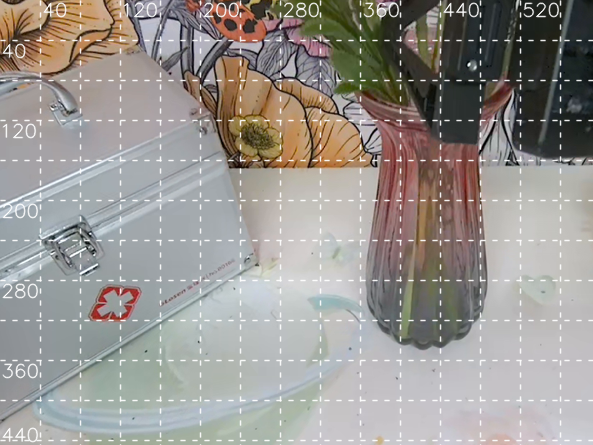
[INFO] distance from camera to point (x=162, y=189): 40 cm
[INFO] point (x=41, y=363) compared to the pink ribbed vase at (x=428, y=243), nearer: the pink ribbed vase at (x=428, y=243)
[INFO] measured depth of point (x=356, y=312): 43 cm
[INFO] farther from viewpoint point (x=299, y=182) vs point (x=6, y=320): point (x=299, y=182)
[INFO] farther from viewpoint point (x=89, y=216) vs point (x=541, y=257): point (x=541, y=257)
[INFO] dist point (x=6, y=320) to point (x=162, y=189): 13 cm
